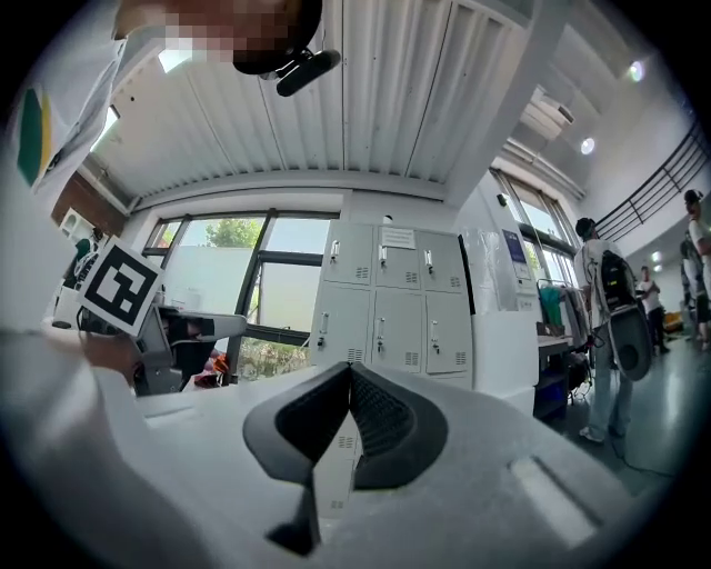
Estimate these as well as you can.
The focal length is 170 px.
### Can you tell how far the spot at x=261, y=321 is from the camera, in centimetres?
158.4

### how far is the spot at x=316, y=362 from the spot at x=480, y=338 in real life
In centimetres, please.
91.0

### Camera distance of the spot at x=316, y=362, in centimetres?
76.5

### Quick one: depth of the spot at x=446, y=146, in centimetres?
129.0

### which one closer to camera, the spot at x=352, y=237 or the spot at x=457, y=171?
spot at x=352, y=237

